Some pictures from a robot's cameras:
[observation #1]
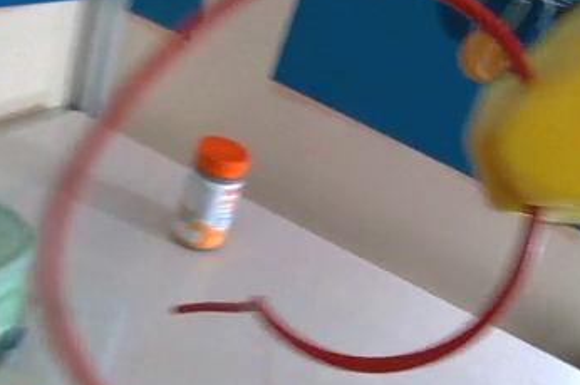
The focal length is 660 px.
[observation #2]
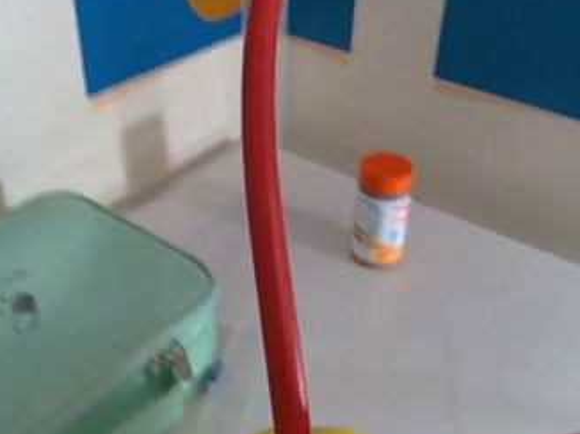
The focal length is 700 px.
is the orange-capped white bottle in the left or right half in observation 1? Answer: left
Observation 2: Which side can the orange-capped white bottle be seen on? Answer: right
